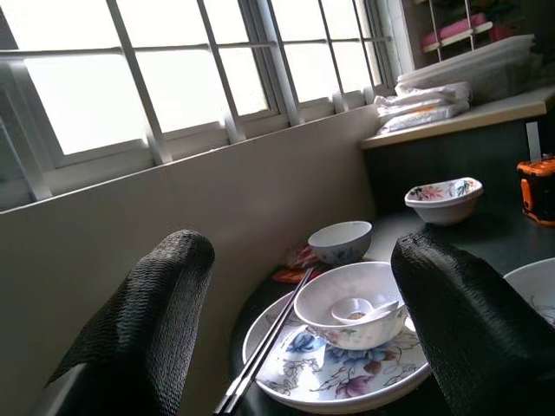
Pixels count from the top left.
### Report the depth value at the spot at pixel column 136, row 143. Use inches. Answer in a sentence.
Measured from the camera, the spot at pixel column 136, row 143 is 23.9 in away.

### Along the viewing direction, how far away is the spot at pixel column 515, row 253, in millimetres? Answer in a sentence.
Relative to the camera, the spot at pixel column 515, row 253 sits at a depth of 475 mm.

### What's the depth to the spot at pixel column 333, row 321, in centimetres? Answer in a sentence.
The spot at pixel column 333, row 321 appears at a camera distance of 41.3 cm.

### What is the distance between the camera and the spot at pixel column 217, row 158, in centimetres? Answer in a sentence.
From where the picture was taken, the spot at pixel column 217, row 158 is about 61.3 cm away.

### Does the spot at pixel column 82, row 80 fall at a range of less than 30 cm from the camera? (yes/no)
no

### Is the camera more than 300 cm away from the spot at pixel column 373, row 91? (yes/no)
no

